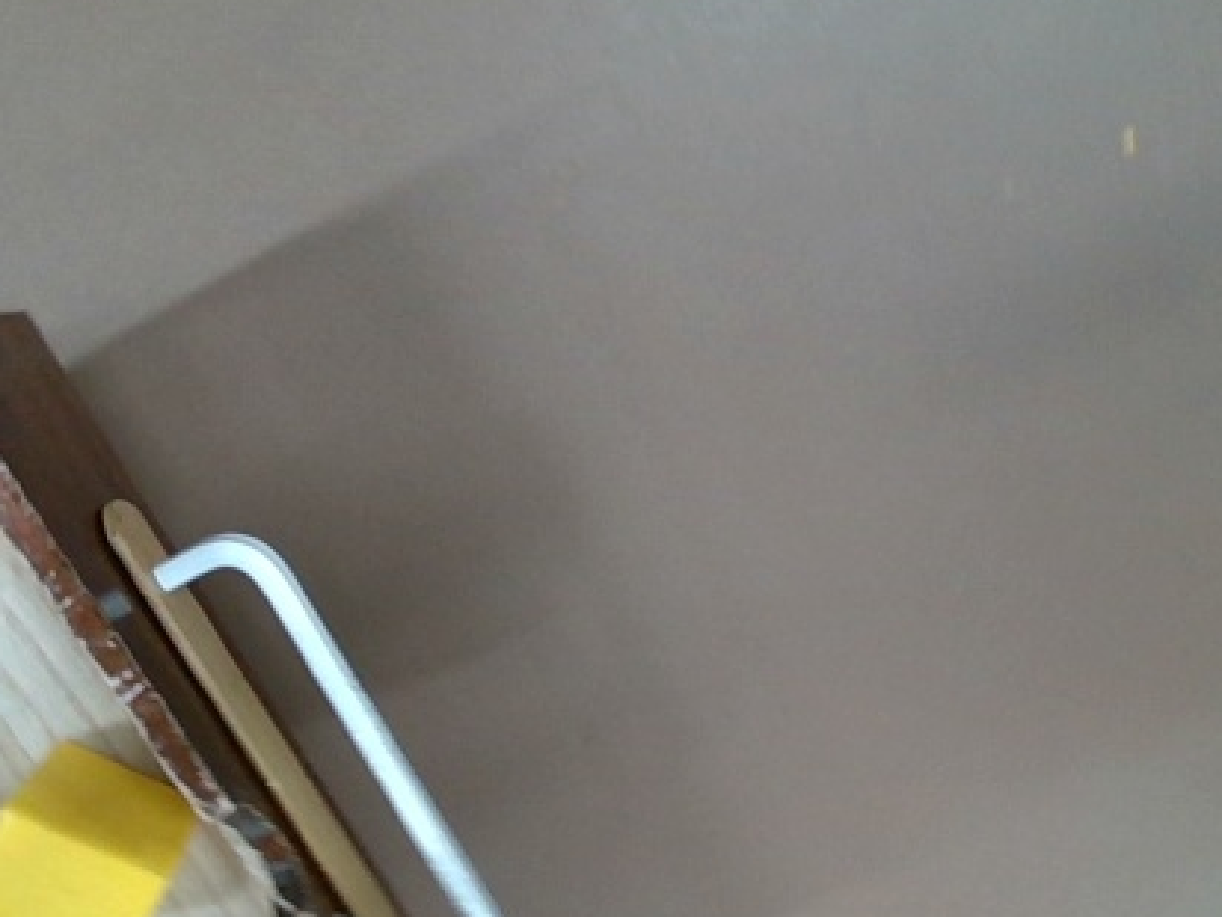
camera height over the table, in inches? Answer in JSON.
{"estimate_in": 17.6}
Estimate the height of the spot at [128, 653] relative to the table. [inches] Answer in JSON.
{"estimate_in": 7.1}
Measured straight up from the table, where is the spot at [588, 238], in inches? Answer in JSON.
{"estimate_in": 0.0}
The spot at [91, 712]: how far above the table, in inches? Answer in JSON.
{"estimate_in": 4.7}
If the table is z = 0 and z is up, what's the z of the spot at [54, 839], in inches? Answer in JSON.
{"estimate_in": 6.6}
